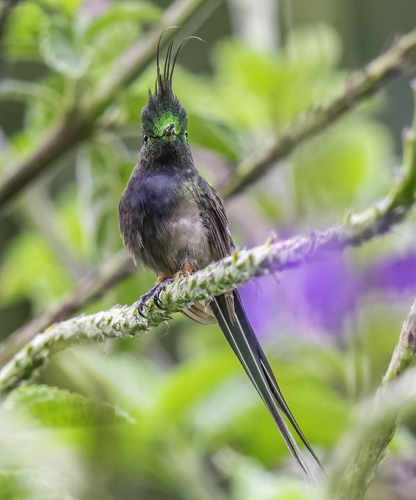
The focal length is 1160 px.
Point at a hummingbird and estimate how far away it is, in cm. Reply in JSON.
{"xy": [191, 238], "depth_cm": 31.5}
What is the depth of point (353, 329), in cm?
34.1
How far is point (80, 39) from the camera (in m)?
0.332
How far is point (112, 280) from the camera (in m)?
0.330
